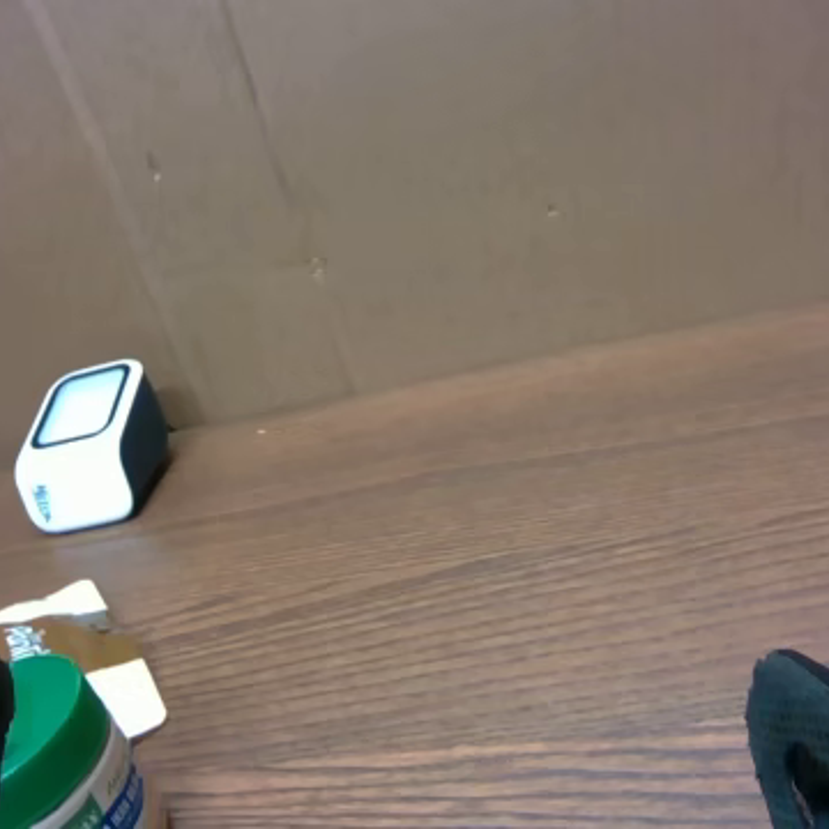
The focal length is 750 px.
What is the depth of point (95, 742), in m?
0.27
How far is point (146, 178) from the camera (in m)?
0.60
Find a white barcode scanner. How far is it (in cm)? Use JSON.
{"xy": [95, 450], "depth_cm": 55.0}
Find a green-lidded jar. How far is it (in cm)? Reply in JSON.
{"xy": [70, 779], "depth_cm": 25.4}
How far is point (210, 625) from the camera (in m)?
0.42
